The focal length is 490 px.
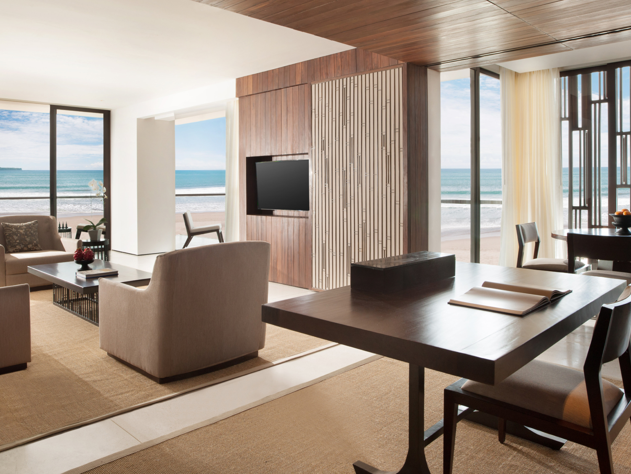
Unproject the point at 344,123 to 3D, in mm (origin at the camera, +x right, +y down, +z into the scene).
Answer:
(283, -1131, 4905)

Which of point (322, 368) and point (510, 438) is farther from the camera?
point (322, 368)

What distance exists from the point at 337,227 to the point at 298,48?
1789mm

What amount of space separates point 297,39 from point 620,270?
10.7 feet

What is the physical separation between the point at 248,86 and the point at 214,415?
4.53 meters

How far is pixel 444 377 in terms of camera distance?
2.83m

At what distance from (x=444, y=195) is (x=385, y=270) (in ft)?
64.0

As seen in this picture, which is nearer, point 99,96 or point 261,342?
point 261,342

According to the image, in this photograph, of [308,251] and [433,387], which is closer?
[433,387]

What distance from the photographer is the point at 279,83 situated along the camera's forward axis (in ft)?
18.2

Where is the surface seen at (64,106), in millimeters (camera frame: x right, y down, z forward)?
(-4275, -2216, 8182)

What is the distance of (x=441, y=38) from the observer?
351cm

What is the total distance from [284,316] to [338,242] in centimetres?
357

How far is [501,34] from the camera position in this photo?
11.1 ft

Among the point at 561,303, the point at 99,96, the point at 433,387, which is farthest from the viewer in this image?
the point at 99,96

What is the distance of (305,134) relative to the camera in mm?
5332

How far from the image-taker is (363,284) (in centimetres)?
177

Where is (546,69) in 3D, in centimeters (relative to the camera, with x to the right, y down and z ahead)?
(254, -185, 554)

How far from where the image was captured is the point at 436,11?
9.58ft

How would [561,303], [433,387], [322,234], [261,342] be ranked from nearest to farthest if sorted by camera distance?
[561,303] → [433,387] → [261,342] → [322,234]

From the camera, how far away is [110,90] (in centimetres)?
686

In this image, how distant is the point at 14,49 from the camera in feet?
15.4

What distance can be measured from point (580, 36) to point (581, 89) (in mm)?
2274
